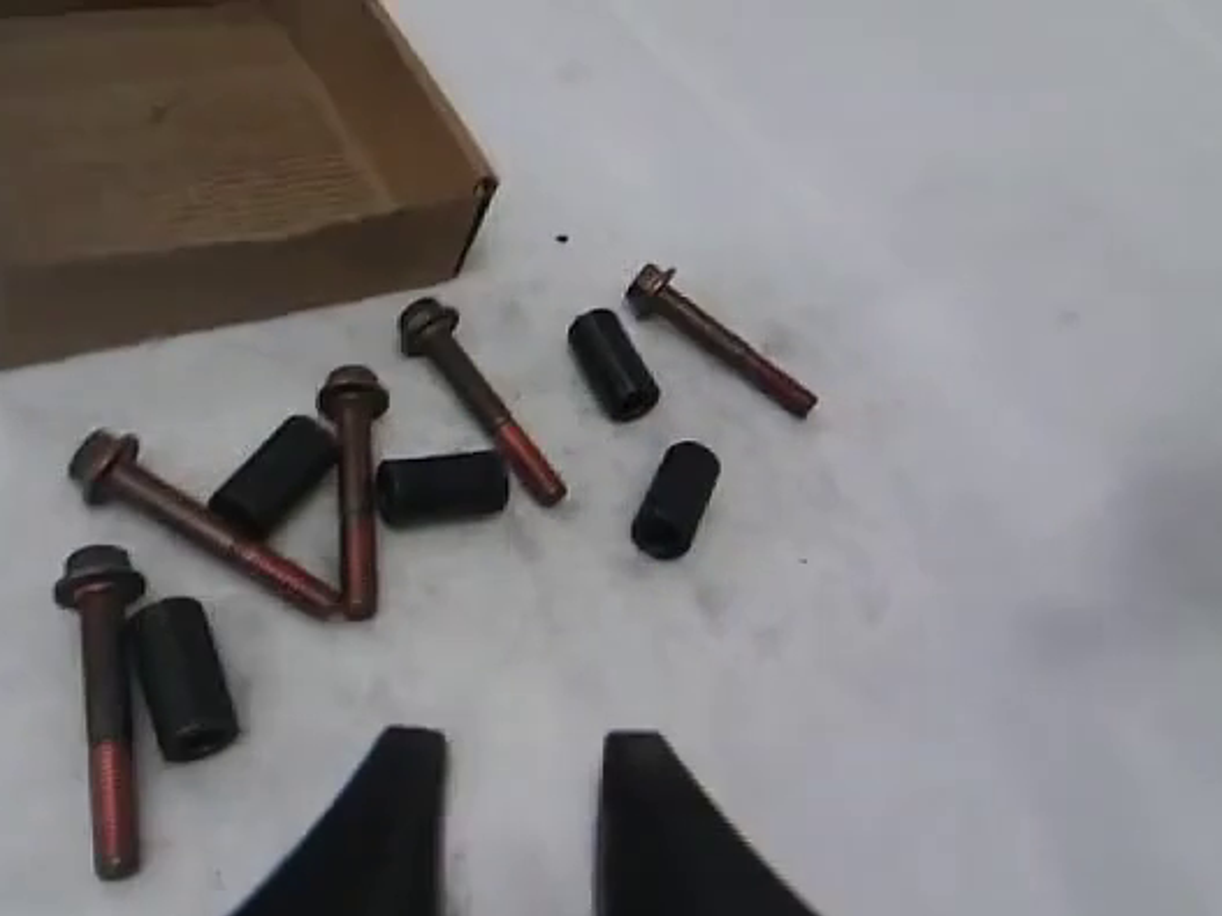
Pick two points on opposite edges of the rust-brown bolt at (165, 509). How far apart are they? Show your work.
Real span ~ 6.3 cm
Opposite edges: (80, 445), (287, 602)
Span in pixels = sqrt((287 - 80)**2 + (602 - 445)**2) = 260 px
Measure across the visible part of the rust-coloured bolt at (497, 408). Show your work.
Real span ~ 7.0 cm
Opposite edges: (409, 309), (565, 484)
Span in pixels = sqrt((565 - 409)**2 + (484 - 309)**2) = 234 px
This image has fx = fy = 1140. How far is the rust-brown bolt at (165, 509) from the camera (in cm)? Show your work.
Distance from the camera = focal length * real span / span in pixels = 1140 * 6.3 / 260 = 27.6 cm
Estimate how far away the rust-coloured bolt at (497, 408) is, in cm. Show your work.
Distance from the camera = focal length * real span / span in pixels = 1140 * 7.0 / 234 = 34.1 cm
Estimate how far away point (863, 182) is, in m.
0.478
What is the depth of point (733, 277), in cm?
41.7
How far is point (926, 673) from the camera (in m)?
0.333
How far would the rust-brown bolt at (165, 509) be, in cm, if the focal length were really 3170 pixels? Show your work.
Distance from the camera = focal length * real span / span in pixels = 3170 * 6.3 / 260 = 76.8 cm
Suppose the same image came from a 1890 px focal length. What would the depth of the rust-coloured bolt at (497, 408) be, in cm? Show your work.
Distance from the camera = focal length * real span / span in pixels = 1890 * 7.0 / 234 = 56.5 cm
